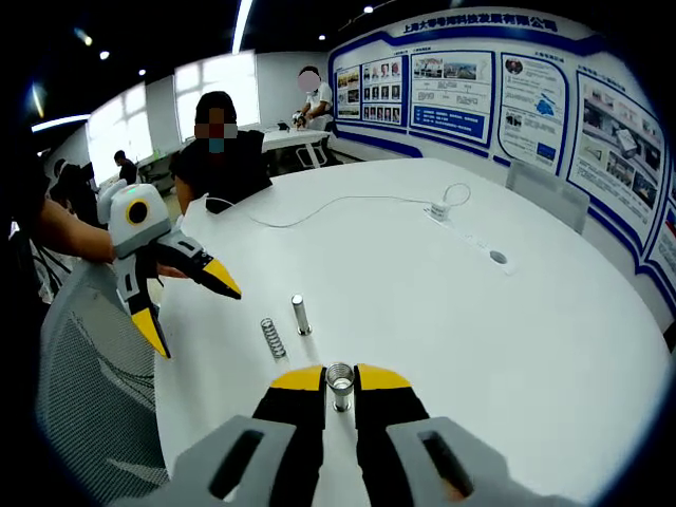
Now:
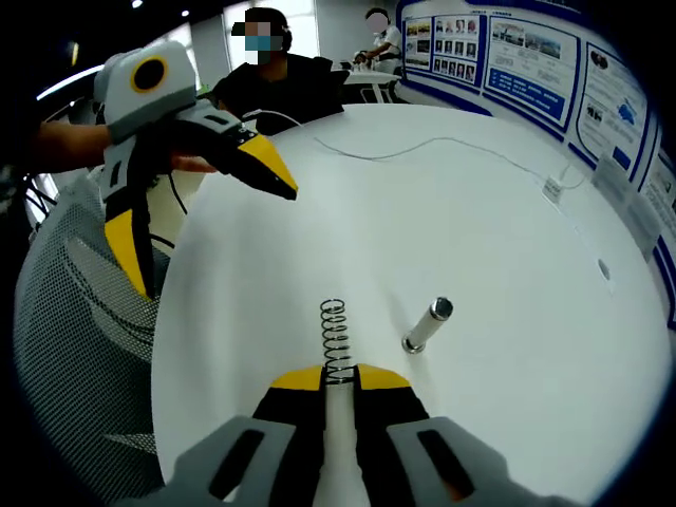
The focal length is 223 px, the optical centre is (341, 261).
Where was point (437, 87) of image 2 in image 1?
[368, 134]
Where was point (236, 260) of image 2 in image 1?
[205, 302]
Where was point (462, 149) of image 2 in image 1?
[360, 201]
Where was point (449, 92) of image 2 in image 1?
[379, 137]
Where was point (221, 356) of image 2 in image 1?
[202, 354]
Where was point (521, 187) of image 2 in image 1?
[408, 218]
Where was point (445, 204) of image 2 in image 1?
[334, 249]
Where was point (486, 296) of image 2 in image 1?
[357, 299]
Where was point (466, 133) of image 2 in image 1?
[370, 184]
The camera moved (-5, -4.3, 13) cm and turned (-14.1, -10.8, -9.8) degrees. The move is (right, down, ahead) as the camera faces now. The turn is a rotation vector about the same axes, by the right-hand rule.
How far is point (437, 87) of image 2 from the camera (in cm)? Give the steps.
Match in image 1: (368, 134)
Lens distortion: too large to triangulate
Depth by eye: about 237.8 cm
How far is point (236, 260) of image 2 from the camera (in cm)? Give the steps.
Match in image 1: (205, 302)
Lens distortion: too large to triangulate
Depth by eye: about 19.4 cm
